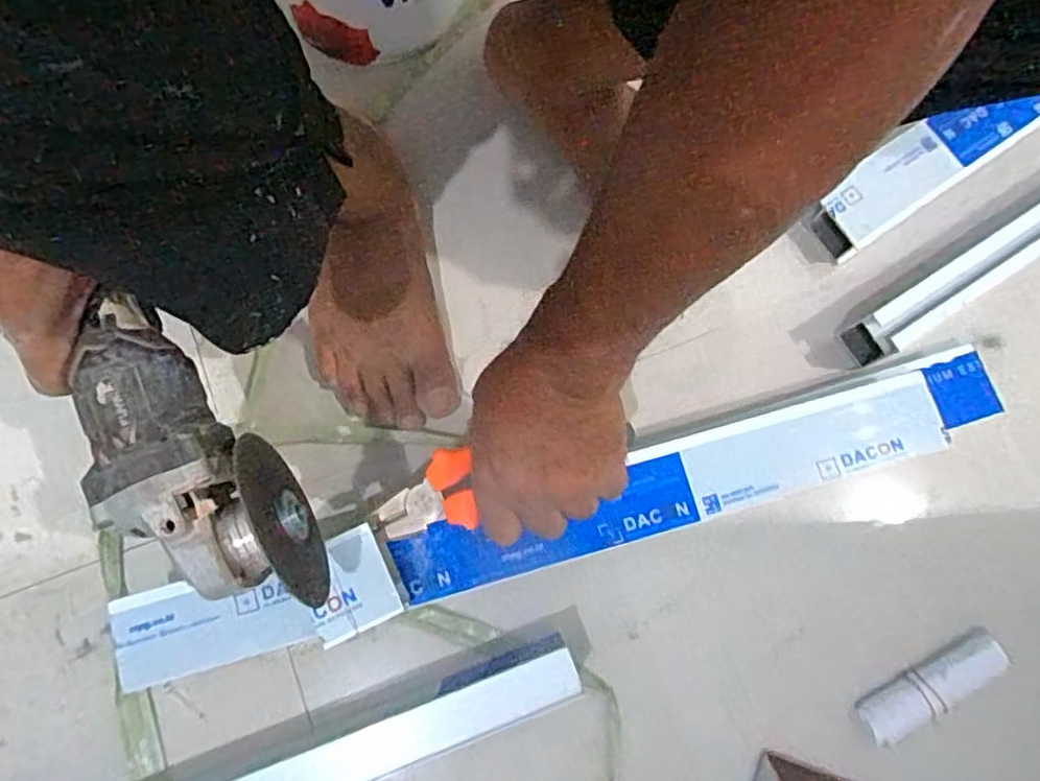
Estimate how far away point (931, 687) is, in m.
0.484
